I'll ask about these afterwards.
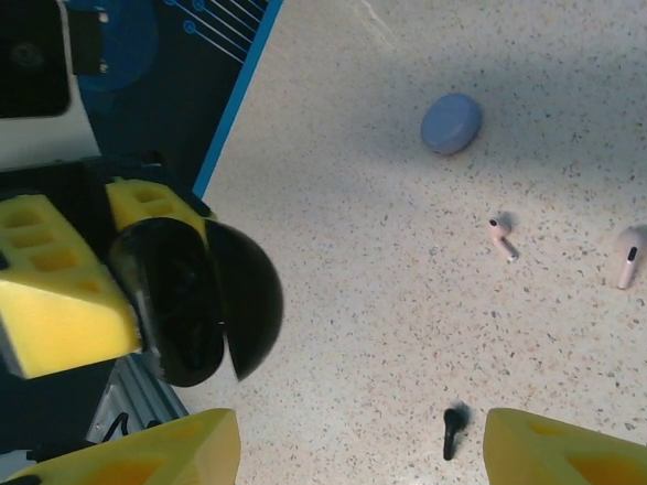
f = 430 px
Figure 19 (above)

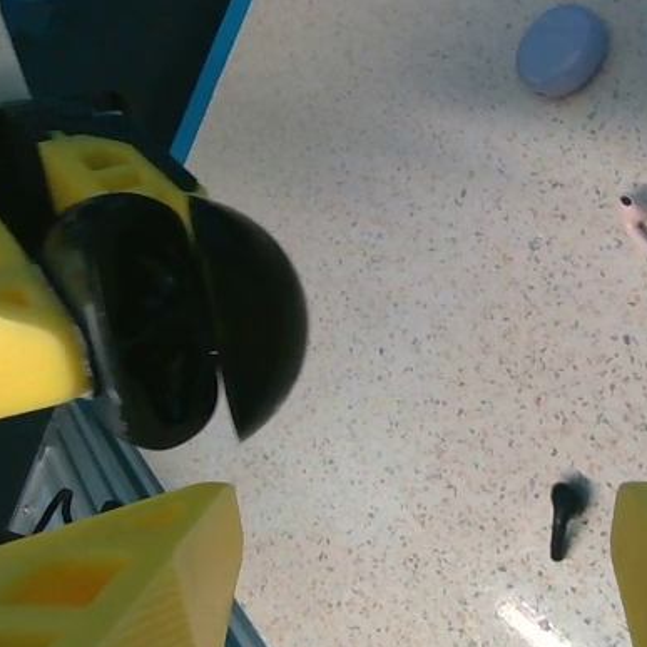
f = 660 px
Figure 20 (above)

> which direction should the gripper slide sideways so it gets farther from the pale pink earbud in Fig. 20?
Left
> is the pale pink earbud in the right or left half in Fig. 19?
Right
